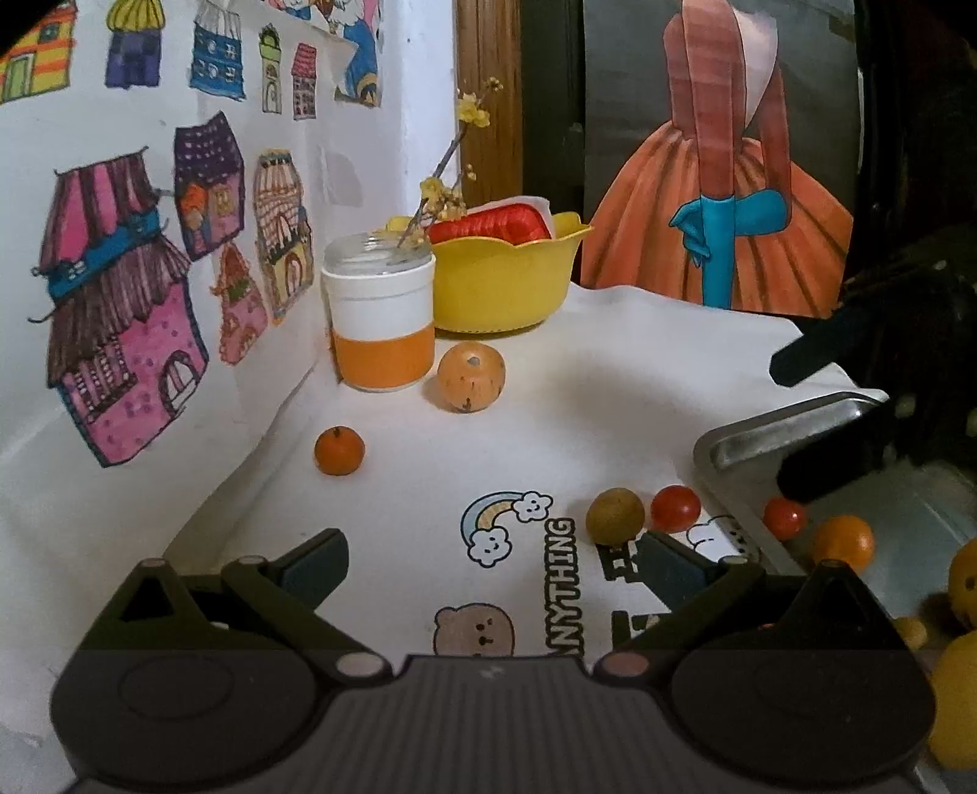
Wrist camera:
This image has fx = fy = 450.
<question>If the gripper traveled in a straight line from the camera to each object, which trip would be shorter, the brown-yellow fruit at (x=615, y=517) or the brown fruit at (x=473, y=367)?</question>
<answer>the brown-yellow fruit</answer>
<question>With x increasing toward the image's left edge, which of the brown-yellow fruit at (x=615, y=517) or the orange at (x=341, y=451) has the larger x?</question>
<answer>the orange</answer>
<question>Suppose you skip the brown fruit at (x=473, y=367) except when it is farther from the camera than the brown-yellow fruit at (x=615, y=517). Do you skip the brown fruit at (x=473, y=367)?</question>
<answer>no</answer>
<question>Would cropping away the left half of this picture keep the orange at (x=341, y=451) in view?</question>
<answer>no</answer>
